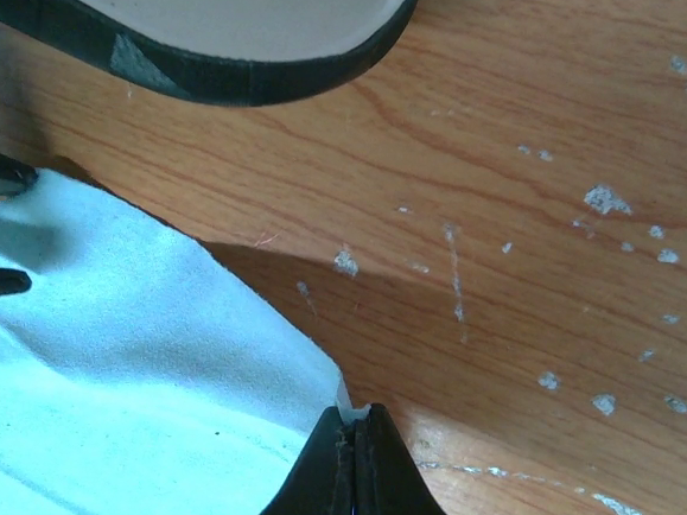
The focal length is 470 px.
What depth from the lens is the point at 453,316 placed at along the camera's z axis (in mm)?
104

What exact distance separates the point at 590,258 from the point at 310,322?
6.4cm

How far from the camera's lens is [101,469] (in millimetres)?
136

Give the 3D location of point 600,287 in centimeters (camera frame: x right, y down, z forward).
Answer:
(5.4, 0.6, 9.5)

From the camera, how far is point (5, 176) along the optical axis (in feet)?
0.376

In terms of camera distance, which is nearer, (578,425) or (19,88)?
(578,425)

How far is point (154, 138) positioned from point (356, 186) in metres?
0.053

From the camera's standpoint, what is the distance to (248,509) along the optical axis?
4.94 inches

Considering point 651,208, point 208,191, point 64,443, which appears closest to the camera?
point 651,208

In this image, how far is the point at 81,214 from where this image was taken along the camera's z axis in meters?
0.124

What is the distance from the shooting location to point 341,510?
0.062 metres

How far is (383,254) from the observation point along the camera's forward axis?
10.6cm

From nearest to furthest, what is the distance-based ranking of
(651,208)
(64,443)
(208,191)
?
1. (651,208)
2. (208,191)
3. (64,443)

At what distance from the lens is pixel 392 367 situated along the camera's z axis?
0.359ft

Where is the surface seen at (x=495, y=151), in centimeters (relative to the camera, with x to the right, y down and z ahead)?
(3.2, -2.2, 9.7)

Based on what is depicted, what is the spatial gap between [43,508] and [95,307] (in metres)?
0.073

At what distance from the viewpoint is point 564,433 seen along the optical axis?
102mm

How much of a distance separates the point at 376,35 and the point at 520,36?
4.0 centimetres

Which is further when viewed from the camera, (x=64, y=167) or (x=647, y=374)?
(x=64, y=167)

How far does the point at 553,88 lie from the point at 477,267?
3.9 centimetres

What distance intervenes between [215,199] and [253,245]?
0.57 inches

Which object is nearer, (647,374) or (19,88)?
(647,374)

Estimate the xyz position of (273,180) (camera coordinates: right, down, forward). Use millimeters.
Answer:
(-16, -18, 110)
